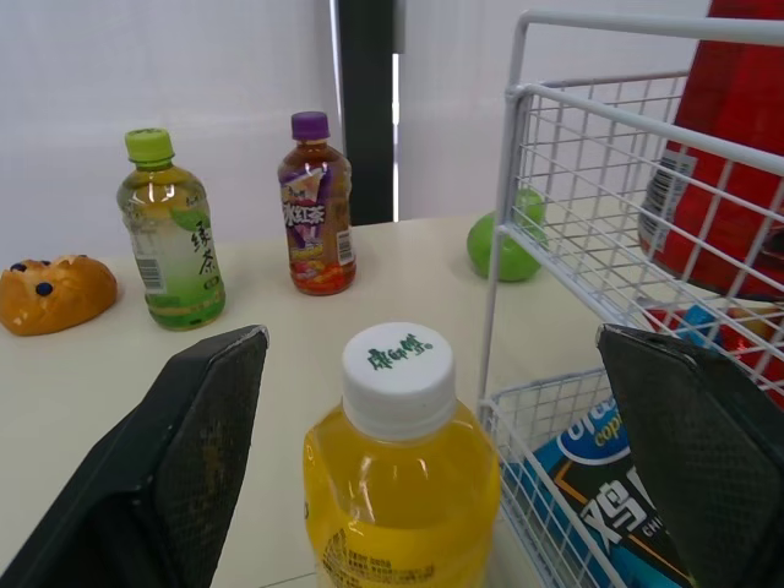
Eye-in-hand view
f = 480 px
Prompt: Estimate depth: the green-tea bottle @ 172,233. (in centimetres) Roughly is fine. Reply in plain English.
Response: The z-distance from the camera to the green-tea bottle @ 172,233 is 36 cm.

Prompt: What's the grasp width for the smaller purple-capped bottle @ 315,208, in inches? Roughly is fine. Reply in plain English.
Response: The breadth of the smaller purple-capped bottle @ 315,208 is about 2 in.

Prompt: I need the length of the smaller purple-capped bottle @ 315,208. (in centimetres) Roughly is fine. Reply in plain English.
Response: In real life, the smaller purple-capped bottle @ 315,208 is about 16 cm long.

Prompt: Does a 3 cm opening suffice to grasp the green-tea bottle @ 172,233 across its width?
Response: no

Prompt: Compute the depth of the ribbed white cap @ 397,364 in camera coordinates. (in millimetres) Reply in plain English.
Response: The ribbed white cap @ 397,364 sits 122 mm from the camera.

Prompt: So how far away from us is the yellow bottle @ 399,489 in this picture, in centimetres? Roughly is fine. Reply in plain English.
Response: The depth of the yellow bottle @ 399,489 is 13 cm.

